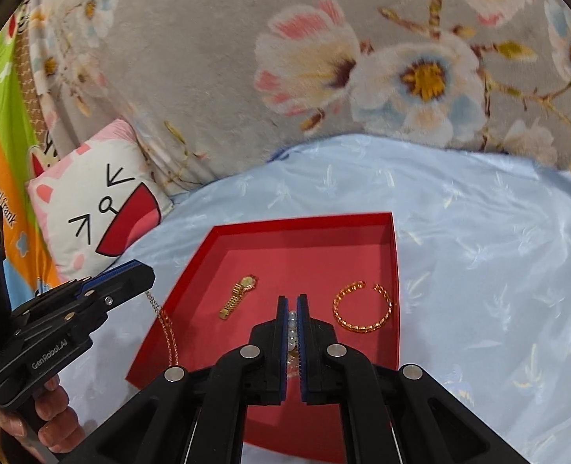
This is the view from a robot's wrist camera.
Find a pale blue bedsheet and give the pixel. (487, 254)
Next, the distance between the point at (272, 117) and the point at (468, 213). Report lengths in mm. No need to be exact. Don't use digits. Three hundred forty millimetres.
